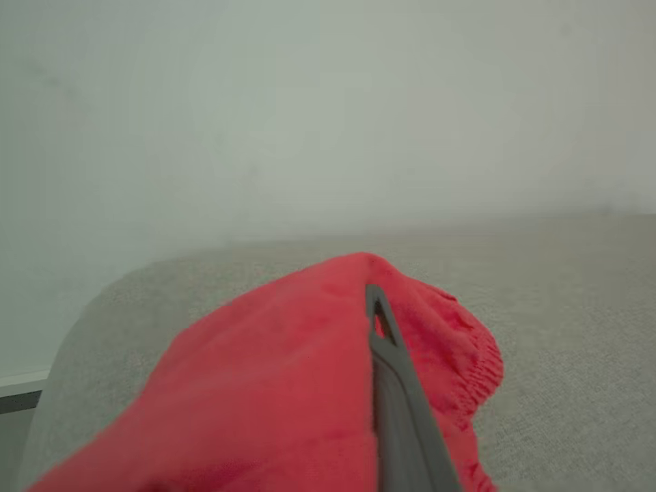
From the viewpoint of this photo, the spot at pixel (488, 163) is 43.1 cm away.
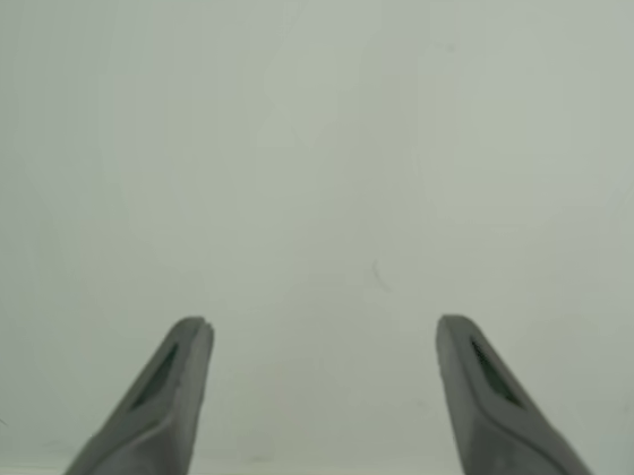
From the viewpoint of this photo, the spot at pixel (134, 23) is 52.9 cm away.
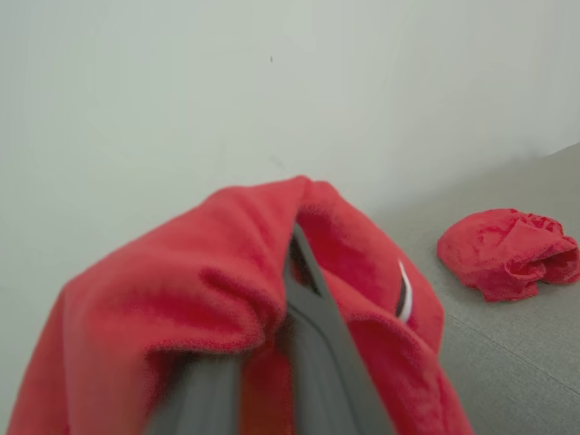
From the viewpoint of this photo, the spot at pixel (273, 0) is 57.1 cm away.
